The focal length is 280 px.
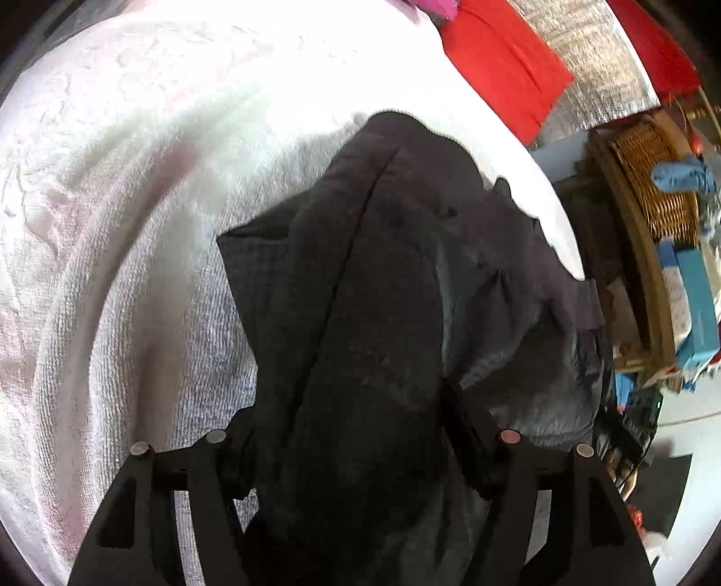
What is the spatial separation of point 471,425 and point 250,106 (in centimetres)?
20.3

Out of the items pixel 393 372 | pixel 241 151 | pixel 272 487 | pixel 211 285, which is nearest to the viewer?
pixel 272 487

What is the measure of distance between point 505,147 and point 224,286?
47.9 cm

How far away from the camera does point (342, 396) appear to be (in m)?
0.076

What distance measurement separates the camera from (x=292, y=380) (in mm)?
76

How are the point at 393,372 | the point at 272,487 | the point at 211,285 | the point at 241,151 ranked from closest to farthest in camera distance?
the point at 272,487 → the point at 393,372 → the point at 211,285 → the point at 241,151

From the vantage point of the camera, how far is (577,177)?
78.6cm

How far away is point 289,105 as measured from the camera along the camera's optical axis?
15.4 centimetres

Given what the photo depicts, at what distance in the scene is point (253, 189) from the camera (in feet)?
0.432

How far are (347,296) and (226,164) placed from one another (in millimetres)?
105

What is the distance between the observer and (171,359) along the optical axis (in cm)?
9.5

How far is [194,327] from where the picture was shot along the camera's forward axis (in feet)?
0.338

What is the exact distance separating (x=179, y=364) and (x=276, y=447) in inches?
2.47

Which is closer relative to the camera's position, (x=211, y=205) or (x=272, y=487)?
(x=272, y=487)

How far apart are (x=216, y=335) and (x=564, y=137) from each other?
1.135 m

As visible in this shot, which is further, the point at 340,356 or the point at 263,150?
the point at 263,150

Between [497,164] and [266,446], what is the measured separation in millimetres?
402

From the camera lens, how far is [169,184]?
0.345 ft

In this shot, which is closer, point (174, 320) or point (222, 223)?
point (174, 320)

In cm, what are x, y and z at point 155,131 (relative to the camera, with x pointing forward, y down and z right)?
(9.9, -9.0, -11.0)

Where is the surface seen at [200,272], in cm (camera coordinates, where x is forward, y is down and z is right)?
(10.9, -1.0, -7.1)

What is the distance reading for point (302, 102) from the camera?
16.1cm

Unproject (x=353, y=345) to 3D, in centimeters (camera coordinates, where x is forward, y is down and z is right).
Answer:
(8.3, 1.6, -0.2)
